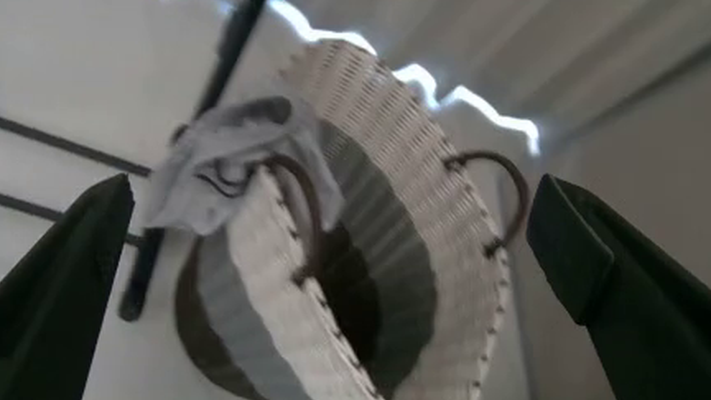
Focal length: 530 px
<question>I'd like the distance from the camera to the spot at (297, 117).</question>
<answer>roughly 50.1cm</answer>
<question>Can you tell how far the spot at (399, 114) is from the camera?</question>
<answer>roughly 79.4cm</answer>
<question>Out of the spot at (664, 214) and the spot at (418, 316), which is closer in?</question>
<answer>the spot at (418, 316)</answer>
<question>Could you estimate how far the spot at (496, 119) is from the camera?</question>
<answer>roughly 163.1cm</answer>
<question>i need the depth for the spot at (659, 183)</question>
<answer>roughly 116.2cm</answer>
